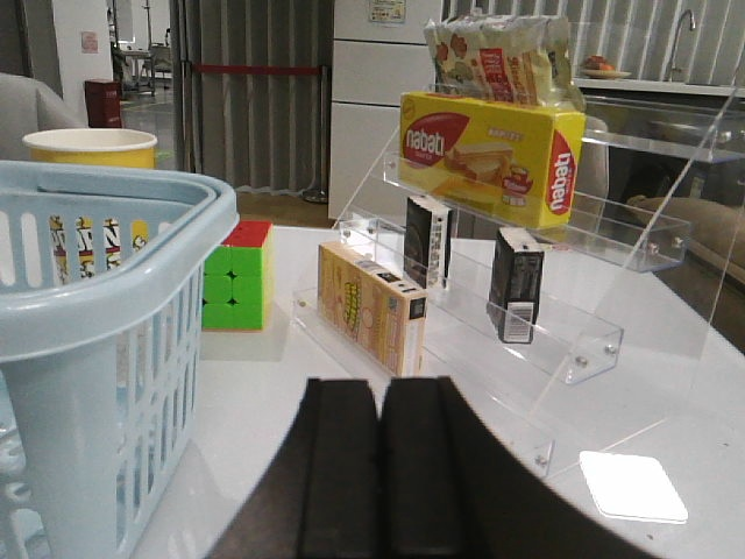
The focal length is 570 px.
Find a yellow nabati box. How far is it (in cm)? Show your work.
Pixel: (503, 160)
Endpoints: (481, 211), (494, 102)
Span in the image = √((494 − 481)² + (211 − 102)²) = 110 px
Physical span ≈ 9.2 cm
Distance = focal length × physical span ÷ span in the image = 570 × 9.2 ÷ 110 = 47.7 cm
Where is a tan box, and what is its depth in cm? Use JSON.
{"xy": [378, 309], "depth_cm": 50.3}
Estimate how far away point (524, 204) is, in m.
0.47
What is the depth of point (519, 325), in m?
0.42
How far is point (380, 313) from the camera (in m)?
0.50
